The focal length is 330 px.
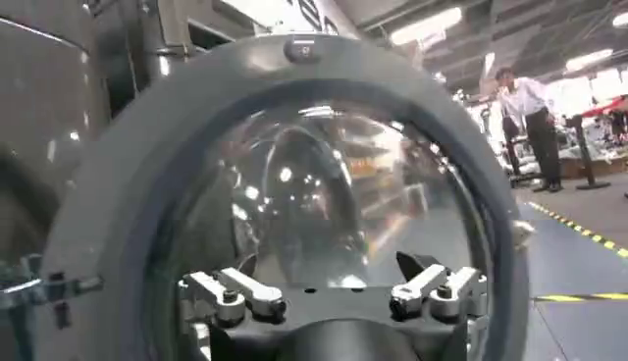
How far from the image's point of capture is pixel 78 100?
35.9 cm

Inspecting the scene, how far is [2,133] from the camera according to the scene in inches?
11.42

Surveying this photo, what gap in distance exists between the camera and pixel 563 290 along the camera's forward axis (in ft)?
4.901

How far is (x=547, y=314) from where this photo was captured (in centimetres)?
131.8

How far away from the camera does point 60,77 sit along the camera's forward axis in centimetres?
34.5

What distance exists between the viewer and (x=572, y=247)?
82.28 inches

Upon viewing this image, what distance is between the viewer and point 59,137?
33.2cm

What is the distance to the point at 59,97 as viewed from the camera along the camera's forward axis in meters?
0.341
